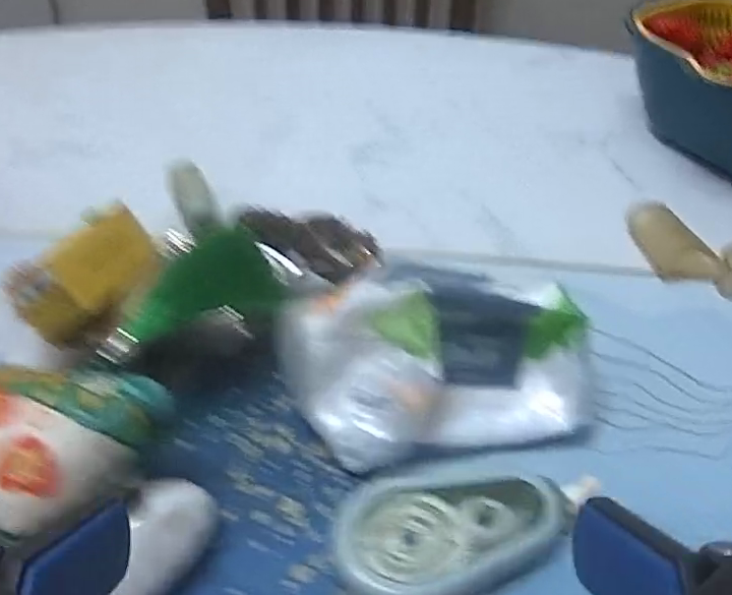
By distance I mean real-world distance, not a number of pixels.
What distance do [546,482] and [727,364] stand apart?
0.421 ft

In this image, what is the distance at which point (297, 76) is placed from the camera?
21.49 inches

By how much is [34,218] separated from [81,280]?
144mm

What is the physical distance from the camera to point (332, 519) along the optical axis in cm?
27.2

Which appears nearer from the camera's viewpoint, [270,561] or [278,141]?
[270,561]

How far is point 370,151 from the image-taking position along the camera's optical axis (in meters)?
0.46

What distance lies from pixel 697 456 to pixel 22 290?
0.962 ft

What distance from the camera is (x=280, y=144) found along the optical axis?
0.47 m

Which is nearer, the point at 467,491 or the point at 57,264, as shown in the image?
the point at 467,491

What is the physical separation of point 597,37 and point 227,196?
1.04 m

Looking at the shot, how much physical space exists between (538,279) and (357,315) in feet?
0.43

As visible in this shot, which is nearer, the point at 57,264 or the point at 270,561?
the point at 270,561

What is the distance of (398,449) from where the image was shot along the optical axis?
0.916 feet

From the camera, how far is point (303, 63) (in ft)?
1.84

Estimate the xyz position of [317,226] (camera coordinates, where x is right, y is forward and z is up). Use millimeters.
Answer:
(-24, 379, 36)

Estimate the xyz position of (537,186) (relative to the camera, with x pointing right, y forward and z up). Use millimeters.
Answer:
(101, 437, 66)

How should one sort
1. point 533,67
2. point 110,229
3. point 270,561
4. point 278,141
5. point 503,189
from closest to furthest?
point 270,561 < point 110,229 < point 503,189 < point 278,141 < point 533,67

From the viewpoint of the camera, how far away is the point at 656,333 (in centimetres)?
34.6

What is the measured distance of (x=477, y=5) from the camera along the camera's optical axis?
1.24 meters

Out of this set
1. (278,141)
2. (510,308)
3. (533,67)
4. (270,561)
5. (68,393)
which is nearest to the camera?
(68,393)

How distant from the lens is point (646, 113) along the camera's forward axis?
0.48 meters

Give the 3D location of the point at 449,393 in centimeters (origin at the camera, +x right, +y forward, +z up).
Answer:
(3.2, 28.6, -3.6)

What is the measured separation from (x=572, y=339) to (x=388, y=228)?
147mm
